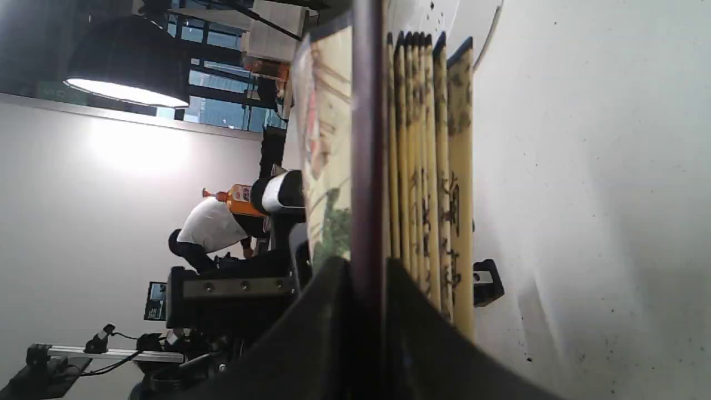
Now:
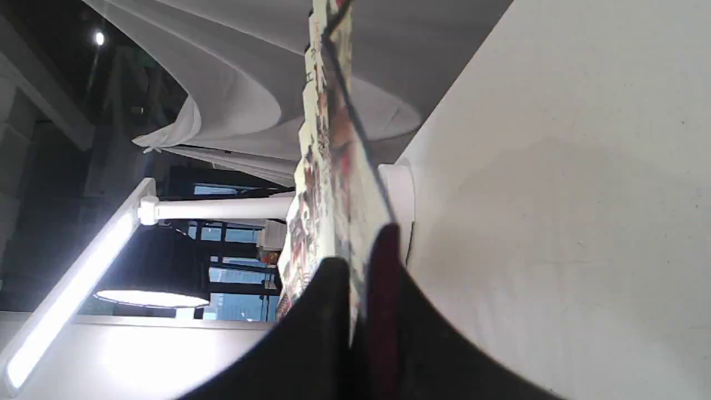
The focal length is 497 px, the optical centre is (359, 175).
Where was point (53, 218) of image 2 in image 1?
out of view
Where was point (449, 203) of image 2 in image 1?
out of view
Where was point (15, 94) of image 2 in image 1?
out of view
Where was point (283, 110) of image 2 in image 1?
out of view
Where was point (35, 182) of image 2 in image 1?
out of view
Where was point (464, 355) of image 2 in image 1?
on the gripper
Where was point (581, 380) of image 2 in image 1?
out of view
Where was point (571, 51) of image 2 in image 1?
out of view
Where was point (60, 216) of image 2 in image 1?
out of view
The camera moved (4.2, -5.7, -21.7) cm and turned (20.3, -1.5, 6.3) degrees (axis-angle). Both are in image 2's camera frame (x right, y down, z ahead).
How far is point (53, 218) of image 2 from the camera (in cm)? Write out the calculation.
Same point in image 1: out of view, so can't triangulate
Depth by eye ≈ 530.3 cm
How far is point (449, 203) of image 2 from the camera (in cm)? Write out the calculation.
Same point in image 1: out of view, so can't triangulate
Depth by eye ≈ 48.4 cm
